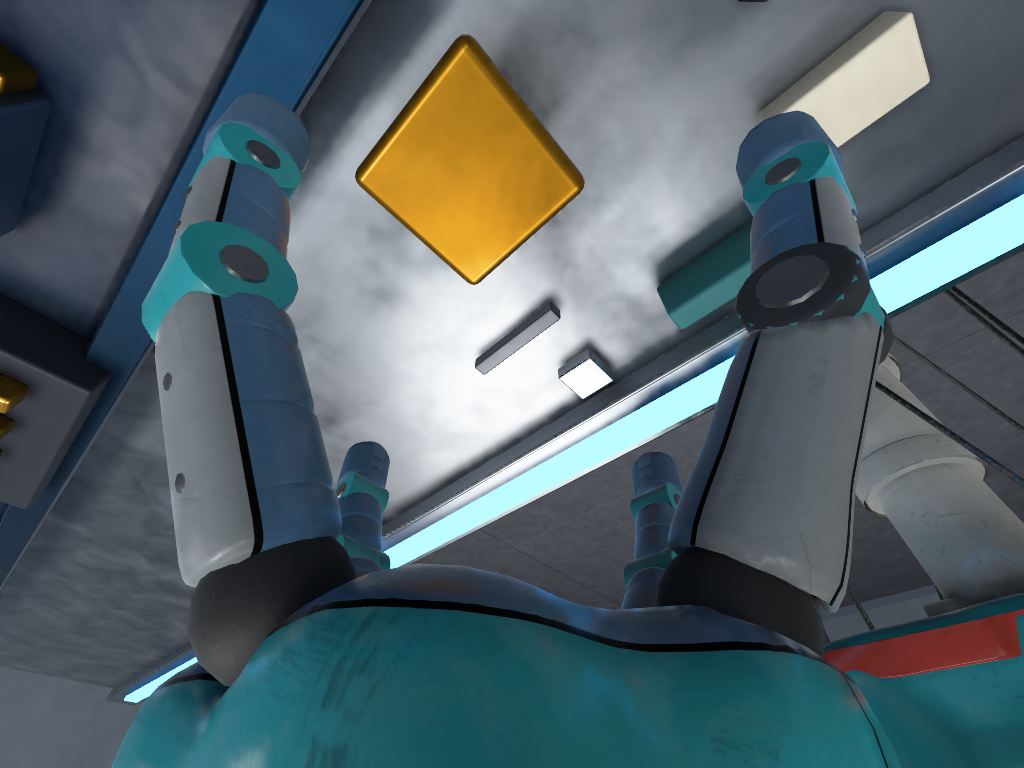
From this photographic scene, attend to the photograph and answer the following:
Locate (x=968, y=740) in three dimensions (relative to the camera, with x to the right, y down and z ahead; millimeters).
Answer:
(359, 280, 344)

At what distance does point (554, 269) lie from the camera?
33.1cm

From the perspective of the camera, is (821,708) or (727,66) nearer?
(821,708)

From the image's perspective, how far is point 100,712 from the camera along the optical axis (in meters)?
2.780

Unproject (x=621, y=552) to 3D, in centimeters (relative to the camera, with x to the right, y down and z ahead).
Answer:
(59.9, 92.2, 239.3)

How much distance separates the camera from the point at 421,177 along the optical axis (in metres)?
0.227

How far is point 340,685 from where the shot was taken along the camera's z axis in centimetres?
2.8

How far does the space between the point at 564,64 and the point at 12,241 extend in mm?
356

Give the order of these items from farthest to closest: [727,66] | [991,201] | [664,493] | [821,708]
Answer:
1. [991,201]
2. [727,66]
3. [664,493]
4. [821,708]

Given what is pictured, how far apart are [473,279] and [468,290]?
8.0 cm

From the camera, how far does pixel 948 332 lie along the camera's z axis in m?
1.411

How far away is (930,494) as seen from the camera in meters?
0.477

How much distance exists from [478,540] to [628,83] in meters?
2.321

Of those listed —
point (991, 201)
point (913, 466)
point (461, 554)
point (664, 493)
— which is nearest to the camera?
point (664, 493)

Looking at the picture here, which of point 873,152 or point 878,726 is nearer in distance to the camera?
point 878,726

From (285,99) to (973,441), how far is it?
2.524 metres

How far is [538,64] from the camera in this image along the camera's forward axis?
0.812 feet

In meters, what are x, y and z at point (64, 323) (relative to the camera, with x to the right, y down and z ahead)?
(-0.323, -0.044, 0.315)

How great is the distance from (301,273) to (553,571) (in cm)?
254.4

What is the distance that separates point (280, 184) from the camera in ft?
0.243

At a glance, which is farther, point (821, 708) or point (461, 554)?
point (461, 554)

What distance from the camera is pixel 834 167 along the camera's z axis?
70mm

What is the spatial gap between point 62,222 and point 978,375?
7.496ft
